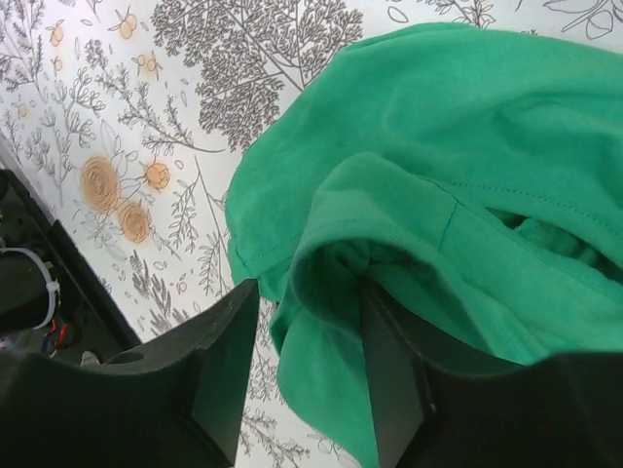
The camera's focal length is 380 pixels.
Seen from the camera, pixel x=312, y=450 lies at a depth of 22.8 centimeters.
The camera is separated from pixel x=27, y=82 by 28.5 centimeters.
Going straight from pixel x=106, y=337 to pixel x=483, y=102 covers 29.0 centimeters.
